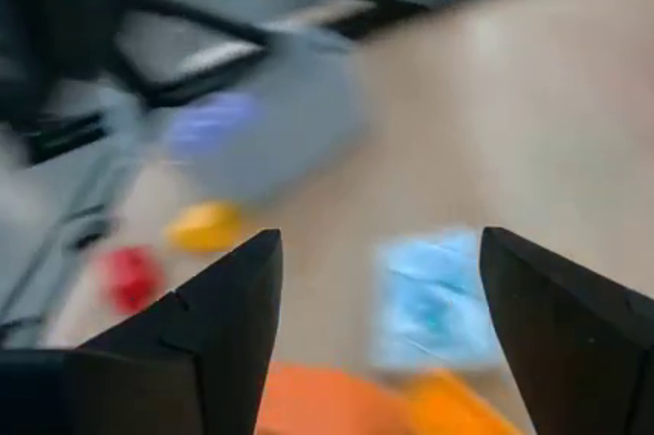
end-effector offset to the orange dotted die at 132,269: Left by 0.187 metres, down by 0.185 metres, forward by 0.276 metres
